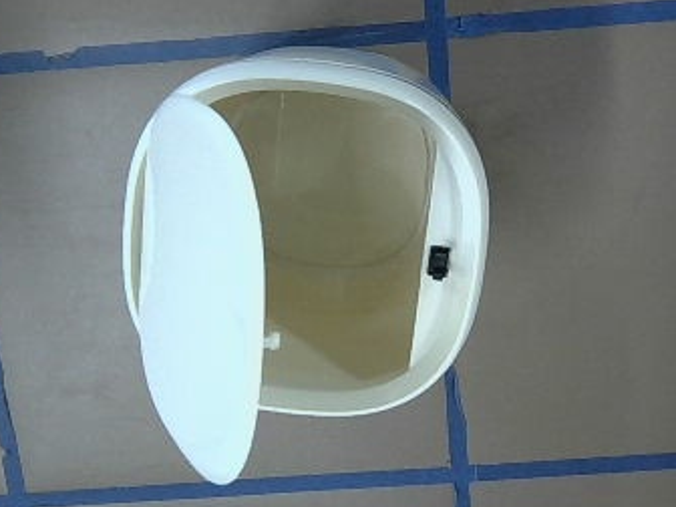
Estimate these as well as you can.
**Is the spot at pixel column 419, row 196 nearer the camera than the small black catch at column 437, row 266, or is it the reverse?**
small black catch at column 437, row 266

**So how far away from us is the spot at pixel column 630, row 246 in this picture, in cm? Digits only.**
46.8

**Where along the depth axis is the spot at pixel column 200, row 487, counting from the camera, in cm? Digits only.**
52.9

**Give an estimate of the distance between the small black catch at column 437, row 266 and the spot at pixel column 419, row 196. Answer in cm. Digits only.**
12.8

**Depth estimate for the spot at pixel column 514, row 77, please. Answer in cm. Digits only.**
44.5

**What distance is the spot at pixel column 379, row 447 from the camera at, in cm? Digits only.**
51.3

